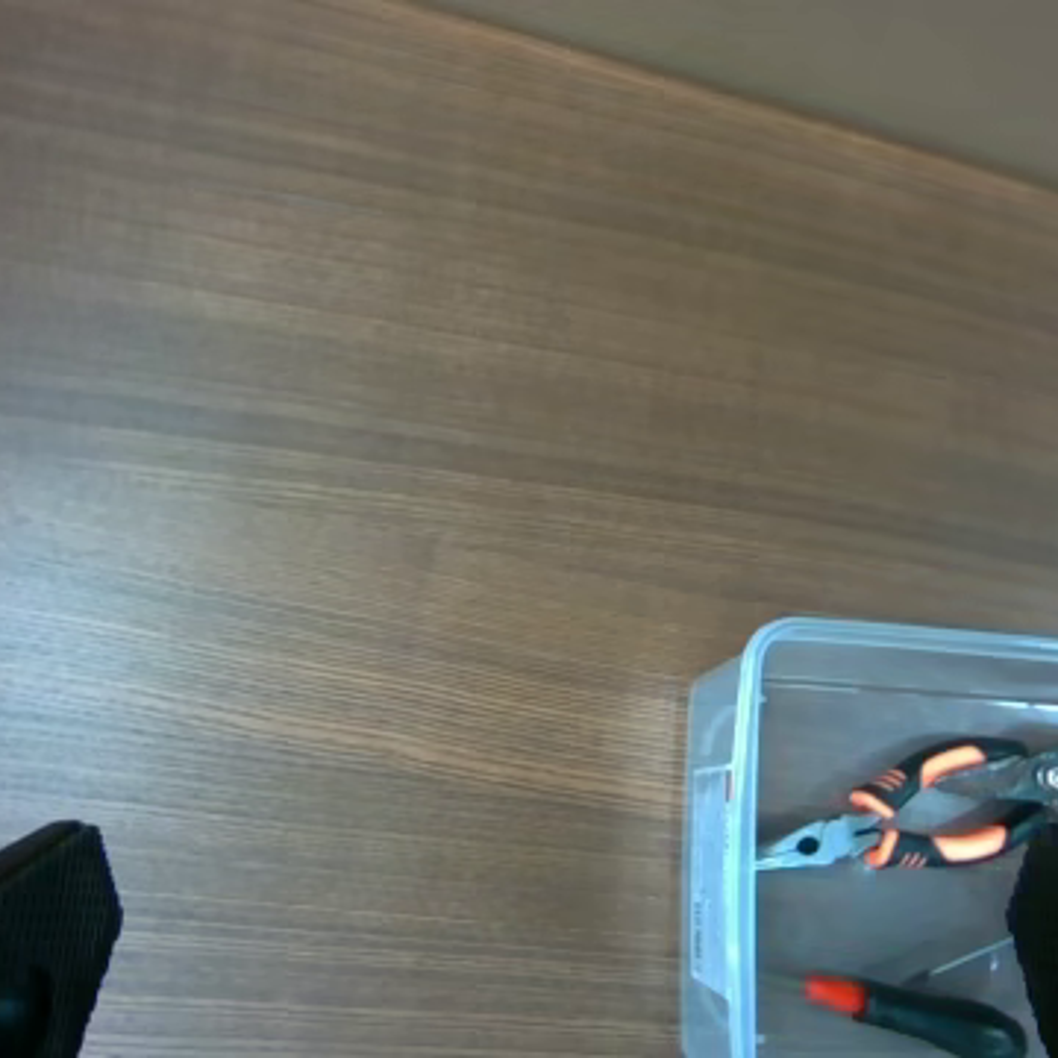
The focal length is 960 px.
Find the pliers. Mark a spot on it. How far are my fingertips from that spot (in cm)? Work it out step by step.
Where the fingertips would meet: pixel (566, 869), depth ~ 9.5 cm
Pliers: pixel (1056, 783), depth ~ 43.6 cm
Ahead = object depth - fingertip depth = 43.6 - 9.5 = 34.1 cm
Right of the fingertips ~ 22.2 cm
Down from the fingertips ~ 8.2 cm
Total distance = sqrt(ahead**2 + right**2 + down**2) = sqrt(34.1**2 + 22.2**2 + 8.2**2) = 41.5 cm
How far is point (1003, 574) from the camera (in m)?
0.480
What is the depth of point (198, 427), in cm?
41.9
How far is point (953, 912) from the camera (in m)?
0.431
